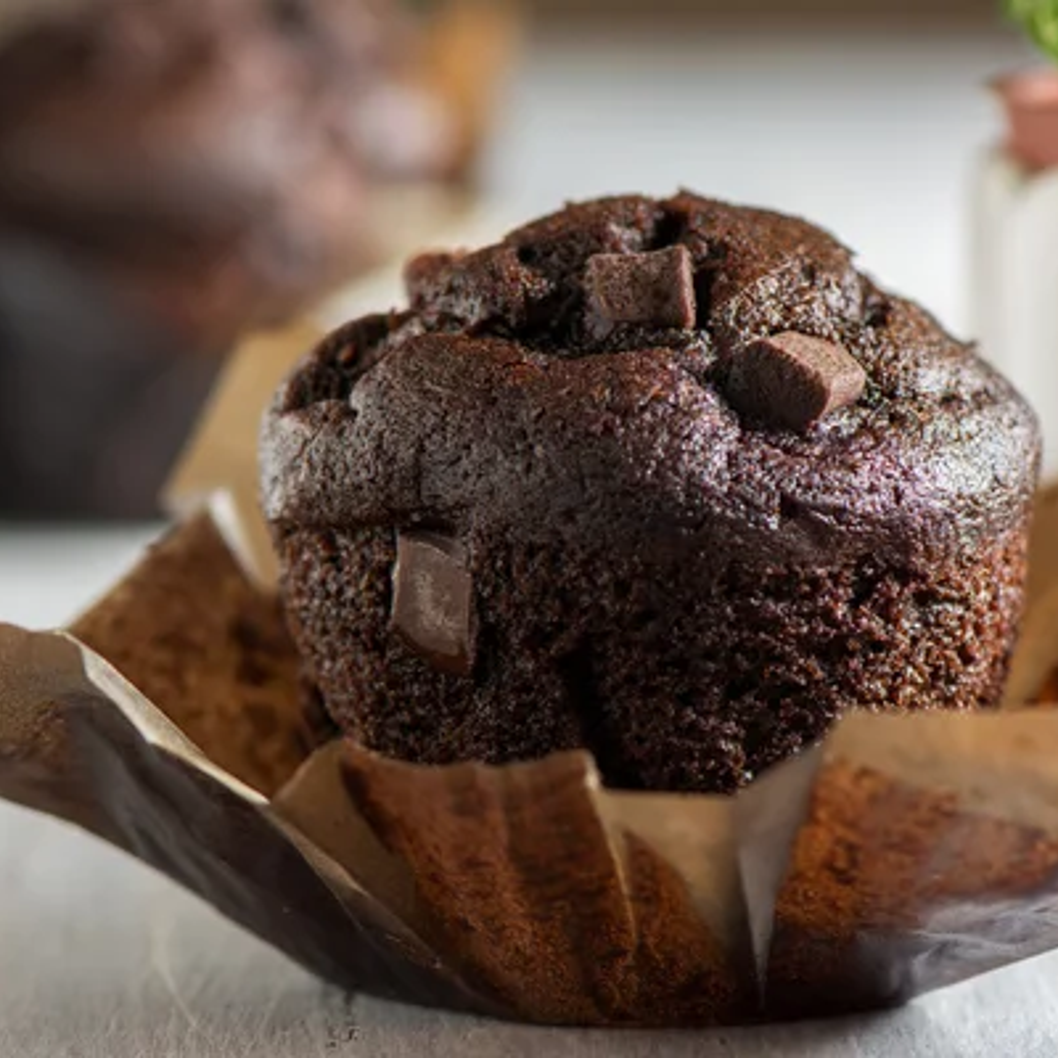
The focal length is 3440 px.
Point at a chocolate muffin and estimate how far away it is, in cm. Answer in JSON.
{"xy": [646, 501], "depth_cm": 31.3}
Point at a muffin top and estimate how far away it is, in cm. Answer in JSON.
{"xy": [654, 400], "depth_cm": 31.6}
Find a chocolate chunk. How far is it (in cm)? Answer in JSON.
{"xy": [794, 379], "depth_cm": 31.9}
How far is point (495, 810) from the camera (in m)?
0.301
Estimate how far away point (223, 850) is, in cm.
32.4
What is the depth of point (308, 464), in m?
0.334
